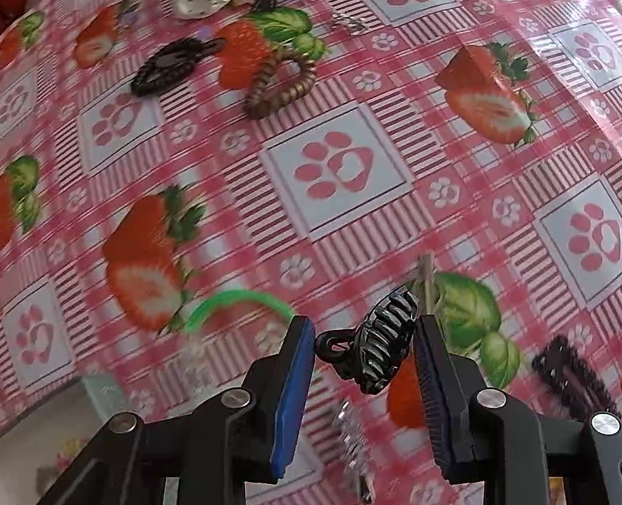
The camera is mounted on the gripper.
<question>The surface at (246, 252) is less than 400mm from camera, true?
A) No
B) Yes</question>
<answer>B) Yes</answer>
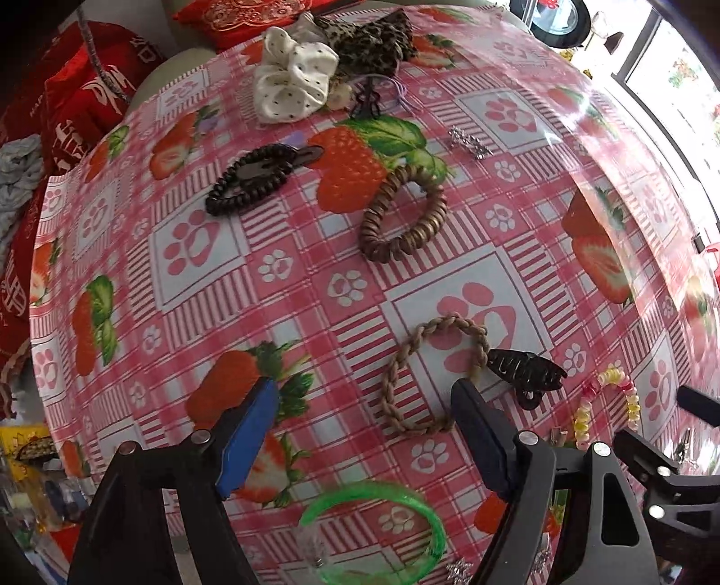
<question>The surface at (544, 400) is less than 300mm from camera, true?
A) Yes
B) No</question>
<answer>A) Yes</answer>
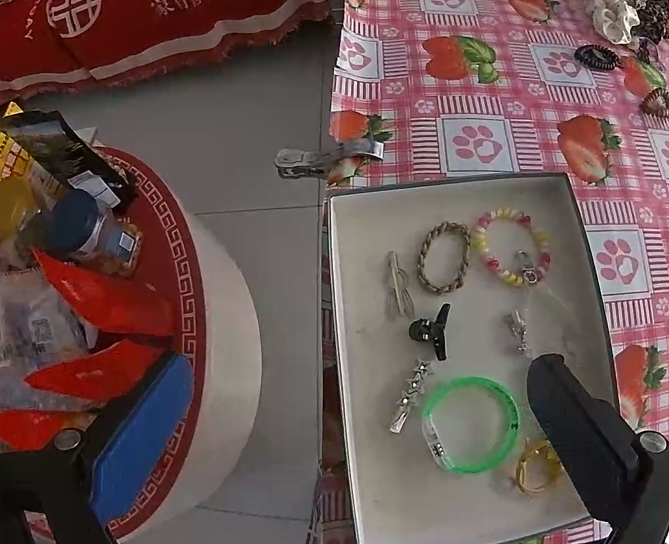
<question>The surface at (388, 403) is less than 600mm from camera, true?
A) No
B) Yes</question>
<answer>B) Yes</answer>
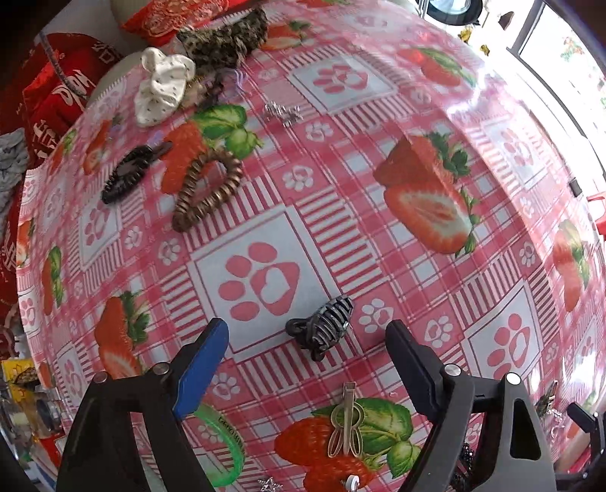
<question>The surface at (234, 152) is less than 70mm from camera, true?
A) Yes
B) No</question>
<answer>B) No</answer>
